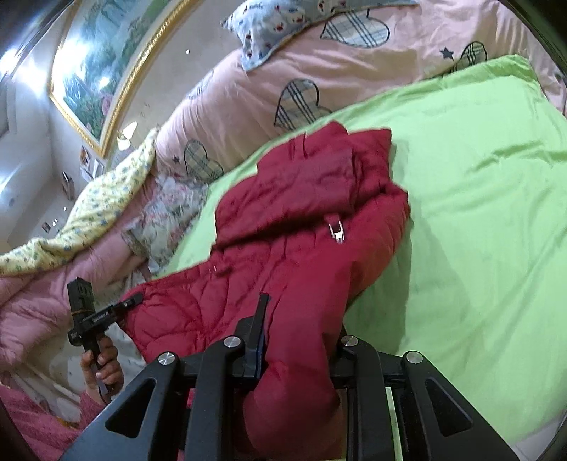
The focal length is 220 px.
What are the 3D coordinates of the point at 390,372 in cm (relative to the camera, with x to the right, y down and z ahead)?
(4.0, 5.1, 6.6)

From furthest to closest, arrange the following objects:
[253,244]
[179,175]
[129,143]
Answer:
[129,143] > [179,175] > [253,244]

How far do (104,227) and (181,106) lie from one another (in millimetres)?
563

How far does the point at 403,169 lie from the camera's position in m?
0.330

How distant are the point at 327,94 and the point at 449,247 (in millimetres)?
540

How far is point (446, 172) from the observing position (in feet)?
0.853

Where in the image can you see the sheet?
(479, 177)

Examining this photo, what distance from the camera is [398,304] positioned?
209 millimetres

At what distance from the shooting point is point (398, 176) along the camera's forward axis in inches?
12.92

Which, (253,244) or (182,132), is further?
(182,132)

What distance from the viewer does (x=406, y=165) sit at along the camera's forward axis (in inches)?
13.01

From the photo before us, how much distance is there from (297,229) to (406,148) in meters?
0.274

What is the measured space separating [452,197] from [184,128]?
34.19 inches

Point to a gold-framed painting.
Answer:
(99, 63)

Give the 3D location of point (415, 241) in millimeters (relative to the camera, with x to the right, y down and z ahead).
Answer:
(161, 0, 238)

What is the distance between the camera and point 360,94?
49.2 cm

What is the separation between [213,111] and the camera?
62.1 centimetres

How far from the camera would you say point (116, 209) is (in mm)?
649

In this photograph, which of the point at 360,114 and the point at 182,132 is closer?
the point at 360,114
